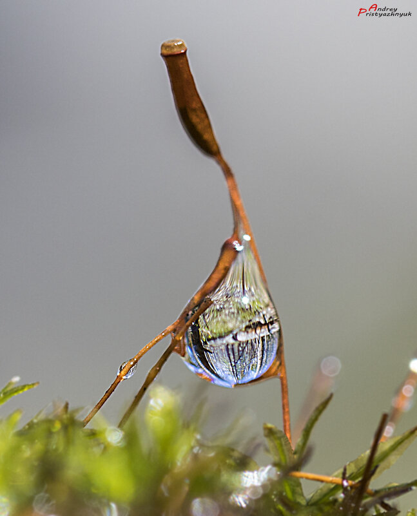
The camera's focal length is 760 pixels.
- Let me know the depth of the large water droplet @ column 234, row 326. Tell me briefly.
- 2.2 cm or so.
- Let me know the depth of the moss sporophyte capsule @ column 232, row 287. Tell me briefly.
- 2.2 cm or so.
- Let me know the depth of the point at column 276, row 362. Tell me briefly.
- 2.2 cm or so.
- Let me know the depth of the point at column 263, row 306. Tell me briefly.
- 2.2 cm or so.
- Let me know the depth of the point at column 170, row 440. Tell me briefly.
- 1.7 cm or so.
